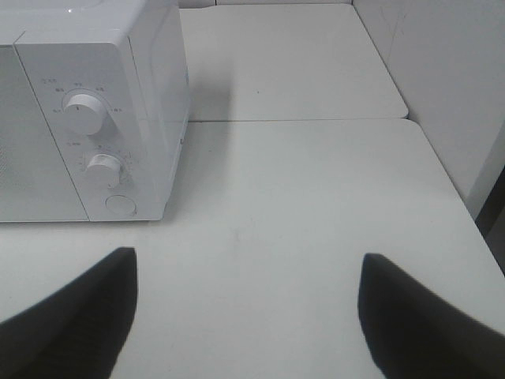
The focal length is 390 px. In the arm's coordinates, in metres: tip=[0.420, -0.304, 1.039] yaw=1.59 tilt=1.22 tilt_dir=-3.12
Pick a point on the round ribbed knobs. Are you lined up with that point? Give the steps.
Round ribbed knobs: pixel (85, 113)
Where the gripper would land if it went straight down: below the picture
Offset right in the picture ≈ -0.152 m
Offset up in the picture ≈ 0.251 m
Picture right, in the arm's axes = (cos(yaw), sin(yaw)) = (cos(1.59), sin(1.59)) = (-0.019, 1.000)
Picture up, in the arm's axes = (-sin(yaw), cos(yaw)) = (-1.000, -0.019)
Move = offset right × picture right + offset up × picture up = -0.152 × (-0.019, 1.000) + 0.251 × (-1.000, -0.019) = (-0.248, -0.157) m
Goal = tip + move = (0.420, -0.304) + (-0.248, -0.157) = (0.172, -0.461) m
Distance to move = √((-0.248)² + (-0.157)²) = 0.294 m
Lined up (within 0.02 m)? 0.294 ≥ 0.02, so no
